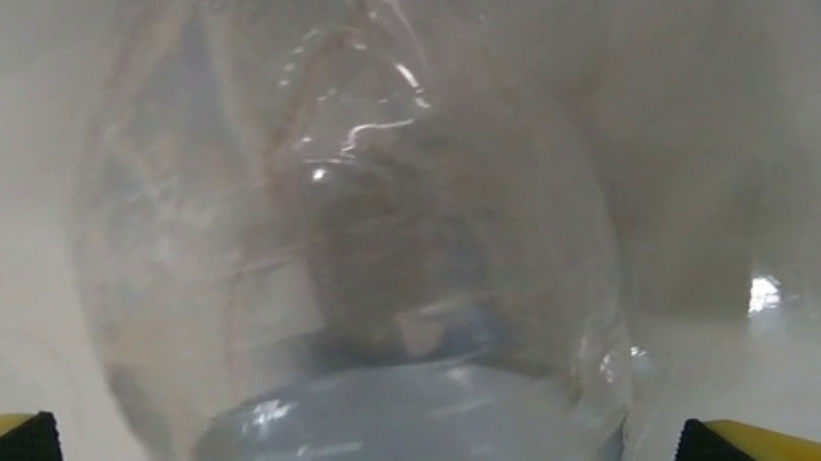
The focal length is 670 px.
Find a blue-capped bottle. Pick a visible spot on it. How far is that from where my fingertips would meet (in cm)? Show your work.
Where the fingertips would meet: pixel (368, 449), depth: about 9.4 cm
Blue-capped bottle: pixel (345, 253), depth: about 10.7 cm
Ahead = object depth - fingertip depth = 10.7 - 9.4 = 1.3 cm
Right of the fingertips: about -0.3 cm
Down from the fingertips: about -2.7 cm
Distance = sqrt(ahead^2 + right^2 + down^2) = sqrt(1.3^2 + (-0.3)^2 + (-2.7)^2) = 3.0 cm
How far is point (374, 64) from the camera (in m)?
0.104
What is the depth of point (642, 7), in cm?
9.4
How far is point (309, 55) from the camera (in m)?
0.105
